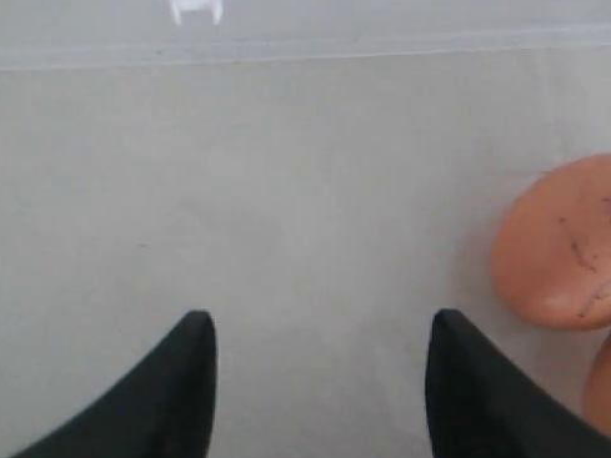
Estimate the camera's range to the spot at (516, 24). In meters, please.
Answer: 0.212
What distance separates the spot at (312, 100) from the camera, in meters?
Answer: 0.204
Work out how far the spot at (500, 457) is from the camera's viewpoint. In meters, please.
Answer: 0.083
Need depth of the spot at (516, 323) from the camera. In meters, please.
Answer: 0.189
